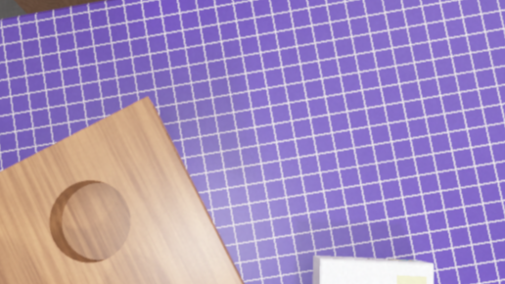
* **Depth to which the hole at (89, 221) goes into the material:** 0.6 inches
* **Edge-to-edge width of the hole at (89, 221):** 1.5 inches
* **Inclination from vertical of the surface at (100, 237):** 90 deg
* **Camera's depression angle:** 80 deg
